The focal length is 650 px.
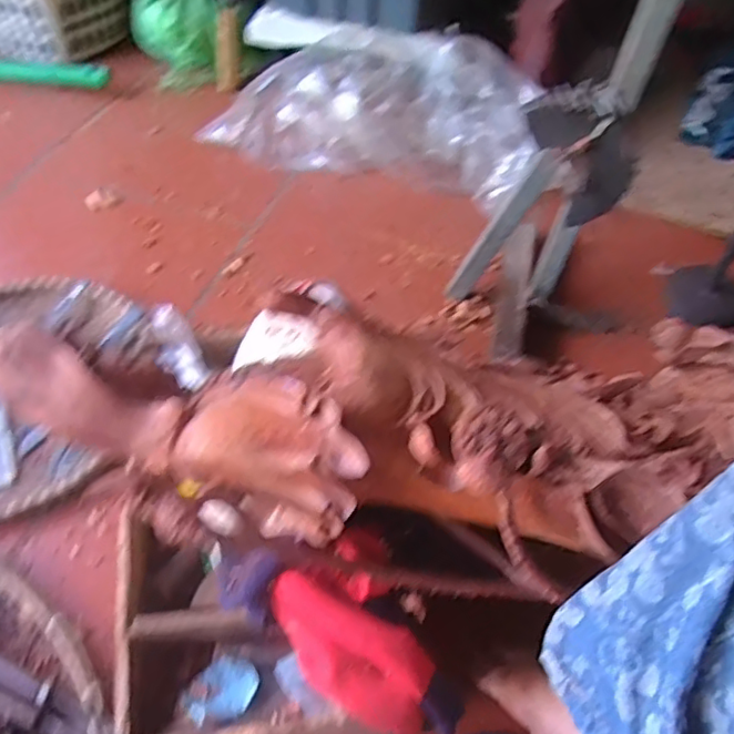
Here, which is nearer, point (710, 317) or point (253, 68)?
point (710, 317)

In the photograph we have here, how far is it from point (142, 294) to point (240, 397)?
1.714 feet

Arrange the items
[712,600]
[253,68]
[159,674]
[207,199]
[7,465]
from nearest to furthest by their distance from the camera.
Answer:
[712,600]
[159,674]
[7,465]
[207,199]
[253,68]

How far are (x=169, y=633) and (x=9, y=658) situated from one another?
17.8cm

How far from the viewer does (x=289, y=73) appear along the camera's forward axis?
0.974 meters

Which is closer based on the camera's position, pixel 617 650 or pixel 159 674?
pixel 617 650

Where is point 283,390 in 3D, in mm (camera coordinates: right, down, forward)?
(-55, 16, 424)

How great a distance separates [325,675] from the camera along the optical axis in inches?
18.16

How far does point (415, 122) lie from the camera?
1.020 meters

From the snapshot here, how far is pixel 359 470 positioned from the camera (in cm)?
39.9

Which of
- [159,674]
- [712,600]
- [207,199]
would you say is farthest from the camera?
[207,199]

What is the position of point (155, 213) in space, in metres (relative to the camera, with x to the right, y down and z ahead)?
(-0.319, -0.232, 0.977)

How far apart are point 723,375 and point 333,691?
0.399 metres

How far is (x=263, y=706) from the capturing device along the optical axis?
1.733 ft

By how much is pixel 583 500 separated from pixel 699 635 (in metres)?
0.109

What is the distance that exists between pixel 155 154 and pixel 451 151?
481 mm

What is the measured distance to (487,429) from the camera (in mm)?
390

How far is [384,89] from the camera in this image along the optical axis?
107.1 centimetres

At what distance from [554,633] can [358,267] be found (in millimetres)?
592

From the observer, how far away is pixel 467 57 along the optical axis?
103.9 cm

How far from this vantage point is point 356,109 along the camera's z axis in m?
0.988

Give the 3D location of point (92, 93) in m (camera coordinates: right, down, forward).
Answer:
(-0.486, -0.484, 1.146)

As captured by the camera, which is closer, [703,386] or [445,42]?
[703,386]
